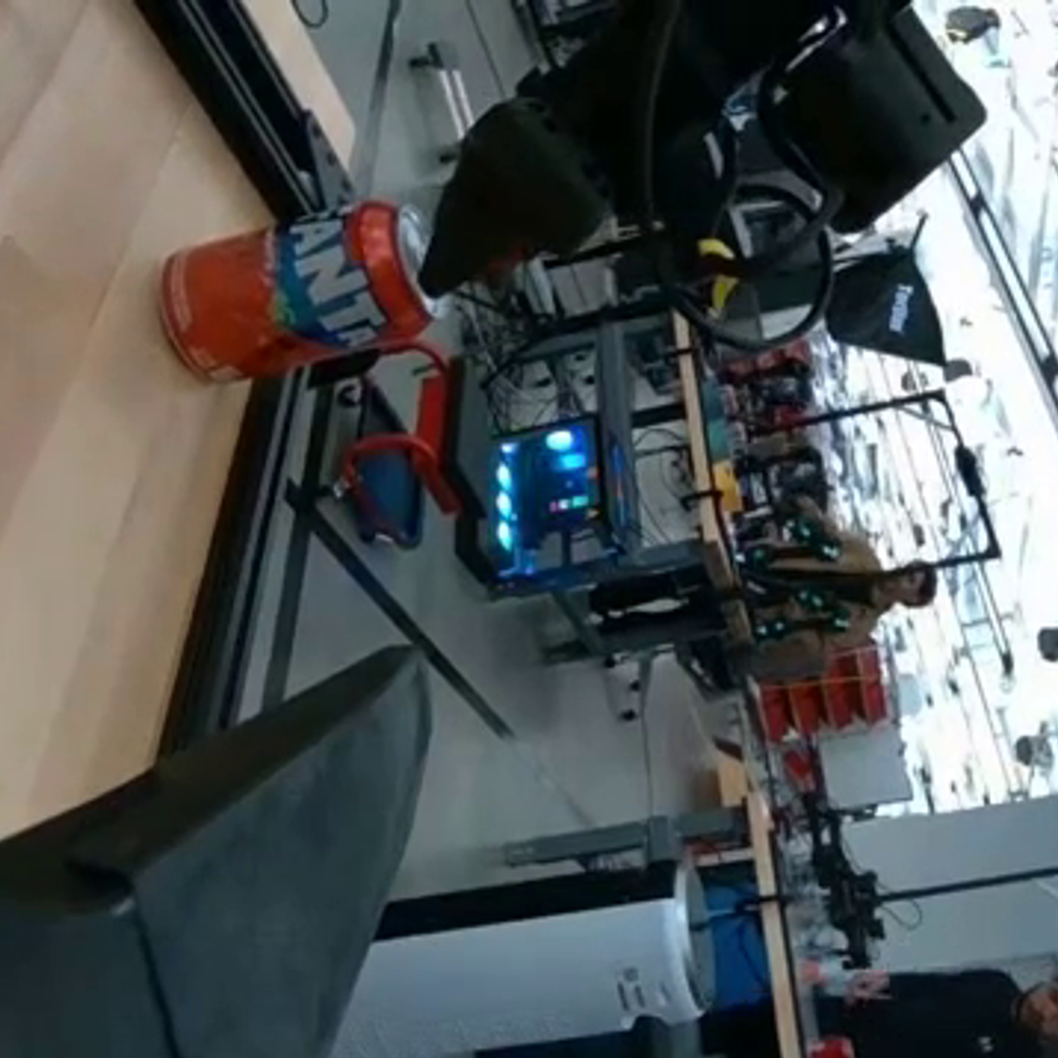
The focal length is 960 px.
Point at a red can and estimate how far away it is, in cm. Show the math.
Position in the image: (285, 297)
Edge pixels: (282, 226), (316, 358)
Size in pixels = √((316 − 282)² + (358 − 226)²) = 136 px
Real size ≈ 6.2 cm
Depth = focal length × real size ÷ size in pixels = 960 × 6.2 ÷ 136 = 43.8 cm
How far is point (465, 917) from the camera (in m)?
1.062
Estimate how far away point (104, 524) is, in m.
0.385
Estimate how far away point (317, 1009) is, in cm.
8.2
